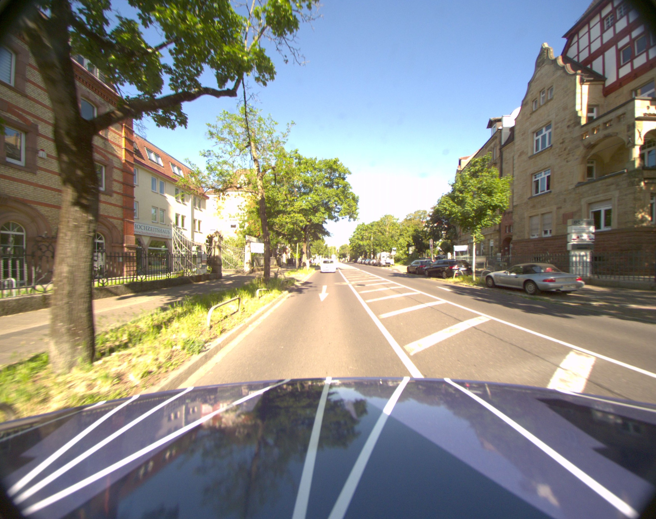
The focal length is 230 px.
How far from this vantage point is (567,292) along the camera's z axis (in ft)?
28.6

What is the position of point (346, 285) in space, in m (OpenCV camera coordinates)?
(1.10, 1.53, 15.24)

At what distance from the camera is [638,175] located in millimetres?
12905

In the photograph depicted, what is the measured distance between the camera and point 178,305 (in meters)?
7.09

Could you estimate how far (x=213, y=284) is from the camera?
12157mm

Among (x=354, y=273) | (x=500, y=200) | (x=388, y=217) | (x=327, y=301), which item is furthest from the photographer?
(x=388, y=217)

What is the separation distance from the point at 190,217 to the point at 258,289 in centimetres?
2588

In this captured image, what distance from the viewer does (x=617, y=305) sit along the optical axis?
338 inches

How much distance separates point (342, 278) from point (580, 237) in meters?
15.0

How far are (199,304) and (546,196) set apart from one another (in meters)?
25.2

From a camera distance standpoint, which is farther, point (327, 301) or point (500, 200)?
point (500, 200)

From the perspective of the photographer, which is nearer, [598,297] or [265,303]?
[265,303]

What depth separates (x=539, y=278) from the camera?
9.60 meters

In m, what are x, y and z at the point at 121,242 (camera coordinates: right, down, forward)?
(-12.78, -1.19, 14.17)

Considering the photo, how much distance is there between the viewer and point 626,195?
13282 millimetres

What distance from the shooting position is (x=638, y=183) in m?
12.9

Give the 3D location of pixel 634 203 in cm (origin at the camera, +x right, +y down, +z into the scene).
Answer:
(1717, -330, 1296)

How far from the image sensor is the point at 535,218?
757 inches

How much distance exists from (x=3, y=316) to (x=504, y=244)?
1297 inches

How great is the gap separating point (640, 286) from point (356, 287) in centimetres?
1367

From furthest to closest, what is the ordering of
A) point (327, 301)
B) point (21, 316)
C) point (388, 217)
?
1. point (388, 217)
2. point (327, 301)
3. point (21, 316)

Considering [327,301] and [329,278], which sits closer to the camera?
[327,301]

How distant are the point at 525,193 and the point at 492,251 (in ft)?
32.1
